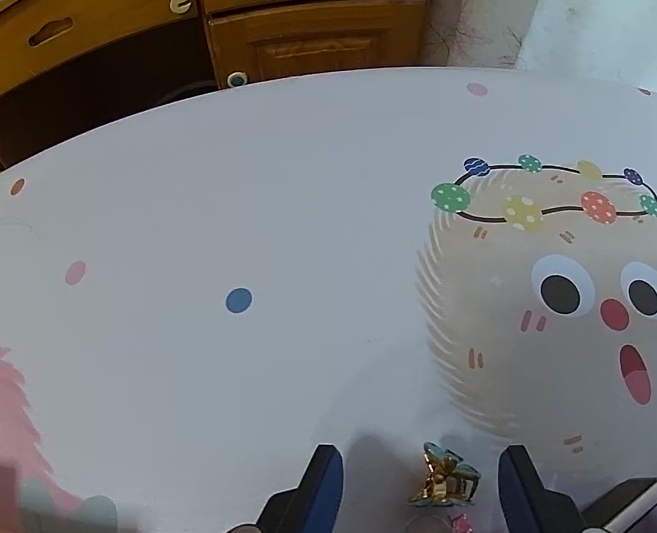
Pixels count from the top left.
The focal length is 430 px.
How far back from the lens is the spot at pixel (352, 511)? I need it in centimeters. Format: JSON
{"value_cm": 11.9}

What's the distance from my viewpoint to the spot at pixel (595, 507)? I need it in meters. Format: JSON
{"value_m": 0.105}

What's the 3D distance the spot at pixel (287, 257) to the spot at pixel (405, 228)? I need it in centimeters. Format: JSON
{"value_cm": 5.0}

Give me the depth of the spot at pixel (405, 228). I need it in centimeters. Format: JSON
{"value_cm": 17.5}

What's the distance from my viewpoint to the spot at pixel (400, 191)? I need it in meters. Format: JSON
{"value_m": 0.186}

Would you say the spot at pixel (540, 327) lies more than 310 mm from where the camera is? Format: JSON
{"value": false}

